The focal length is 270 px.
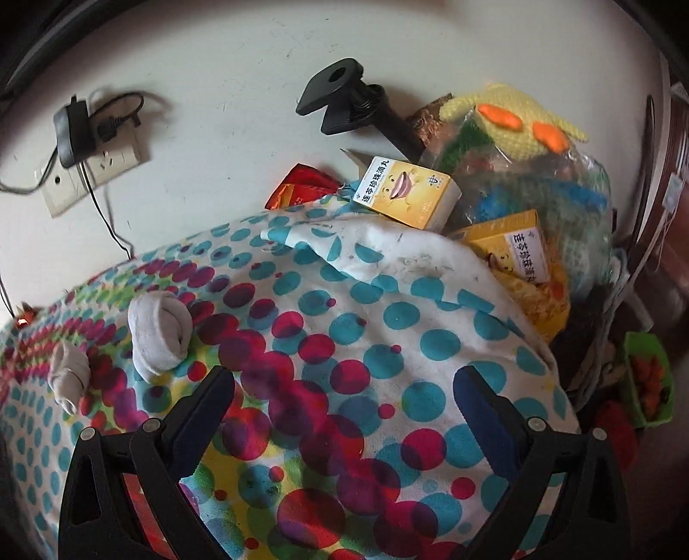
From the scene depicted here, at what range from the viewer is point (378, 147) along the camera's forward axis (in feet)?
1.013

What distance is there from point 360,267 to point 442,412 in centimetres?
12.1

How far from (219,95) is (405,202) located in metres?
0.231

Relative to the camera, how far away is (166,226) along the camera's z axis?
0.279 meters

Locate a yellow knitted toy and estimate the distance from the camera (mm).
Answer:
(516,120), 170 mm

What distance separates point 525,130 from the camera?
0.175 metres

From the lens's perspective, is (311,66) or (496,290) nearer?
(496,290)

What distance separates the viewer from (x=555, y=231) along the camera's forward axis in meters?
0.195

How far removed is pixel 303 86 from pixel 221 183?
150mm

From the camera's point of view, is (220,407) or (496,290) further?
(496,290)

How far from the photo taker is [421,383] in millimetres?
141

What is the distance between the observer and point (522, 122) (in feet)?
0.566

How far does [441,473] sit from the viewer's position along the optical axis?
0.336 ft

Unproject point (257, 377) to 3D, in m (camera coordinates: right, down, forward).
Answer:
(-0.053, 0.053, 0.153)

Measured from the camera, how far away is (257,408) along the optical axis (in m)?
0.138

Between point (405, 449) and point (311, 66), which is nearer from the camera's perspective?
point (405, 449)

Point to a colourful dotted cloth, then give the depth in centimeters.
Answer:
[344, 327], 17.7 centimeters

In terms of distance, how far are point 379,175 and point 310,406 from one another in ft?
0.657

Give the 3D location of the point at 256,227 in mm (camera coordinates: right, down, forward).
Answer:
(-99, -76, 288)

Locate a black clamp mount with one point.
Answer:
(344, 97)
